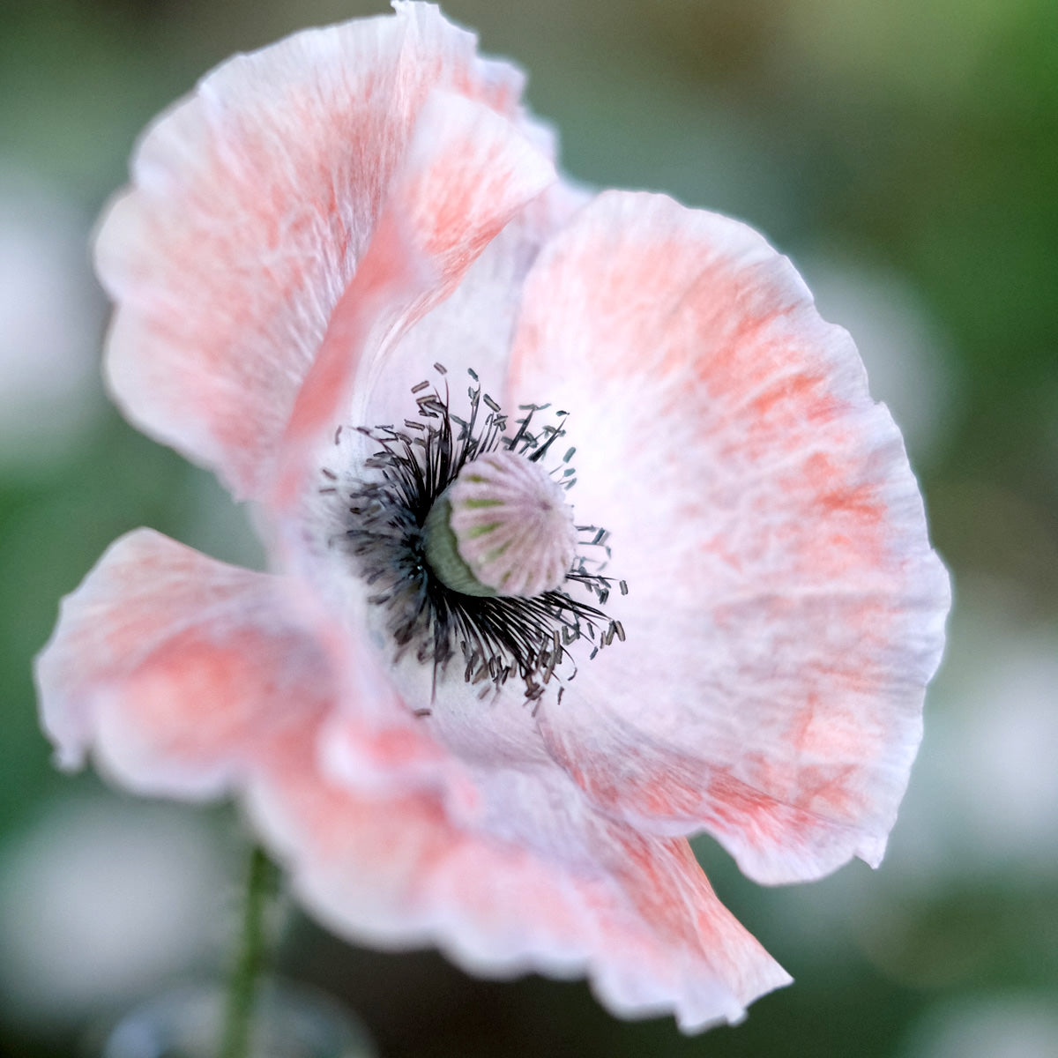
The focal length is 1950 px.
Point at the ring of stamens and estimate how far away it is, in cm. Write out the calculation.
Location: (409, 570)
Edge pixels: (397, 428), (543, 691)
Apparent size = √((543 - 397)² + (691 - 428)²) = 301 px
Physical size ≈ 2.1 cm
Depth = focal length × physical size / apparent size = 1950 × 2.1 / 301 = 13.6 cm
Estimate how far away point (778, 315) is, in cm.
13.3
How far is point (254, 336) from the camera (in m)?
0.12
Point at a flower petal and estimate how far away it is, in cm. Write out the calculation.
Location: (735, 541)
Edge pixels: (651, 197), (815, 875)
Apparent size = √((815 - 651)² + (875 - 197)²) = 698 px
Physical size ≈ 4.8 cm
Depth = focal length × physical size / apparent size = 1950 × 4.8 / 698 = 13.4 cm
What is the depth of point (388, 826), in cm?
10.5
